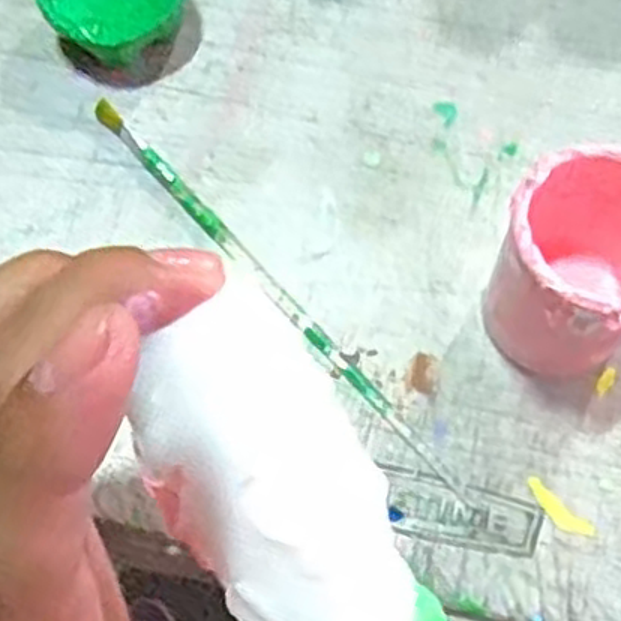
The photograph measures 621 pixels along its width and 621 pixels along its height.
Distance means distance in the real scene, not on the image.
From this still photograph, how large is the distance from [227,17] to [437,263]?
0.429 feet

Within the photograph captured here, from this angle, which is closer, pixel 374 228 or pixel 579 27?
pixel 374 228

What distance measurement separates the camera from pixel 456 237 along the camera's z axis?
1.046ft

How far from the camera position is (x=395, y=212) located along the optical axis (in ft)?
1.06

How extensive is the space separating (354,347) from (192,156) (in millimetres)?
92

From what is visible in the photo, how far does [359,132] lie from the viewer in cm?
33.5

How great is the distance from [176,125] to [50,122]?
4.8cm

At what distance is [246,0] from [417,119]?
8.6 cm

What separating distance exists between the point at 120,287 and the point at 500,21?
0.802 feet

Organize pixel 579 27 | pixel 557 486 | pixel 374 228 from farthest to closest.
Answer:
pixel 579 27 > pixel 374 228 > pixel 557 486

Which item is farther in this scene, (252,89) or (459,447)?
(252,89)

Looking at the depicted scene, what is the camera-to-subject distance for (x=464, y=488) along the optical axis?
0.943 ft

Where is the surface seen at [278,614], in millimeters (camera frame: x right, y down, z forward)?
(-7, 63, 193)

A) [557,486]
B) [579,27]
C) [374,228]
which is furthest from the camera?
[579,27]

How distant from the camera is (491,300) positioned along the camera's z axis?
0.996 ft

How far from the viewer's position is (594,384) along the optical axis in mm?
299

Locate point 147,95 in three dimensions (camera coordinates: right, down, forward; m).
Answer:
(-0.061, -0.081, 0.339)

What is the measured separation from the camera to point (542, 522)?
0.932 ft

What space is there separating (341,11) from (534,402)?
0.17 metres

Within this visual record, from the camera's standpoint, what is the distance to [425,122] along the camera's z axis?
33.8cm

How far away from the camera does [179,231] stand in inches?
12.46

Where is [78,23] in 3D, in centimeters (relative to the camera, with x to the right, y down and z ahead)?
(-8.6, -10.6, 33.2)

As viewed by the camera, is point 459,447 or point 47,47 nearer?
point 459,447
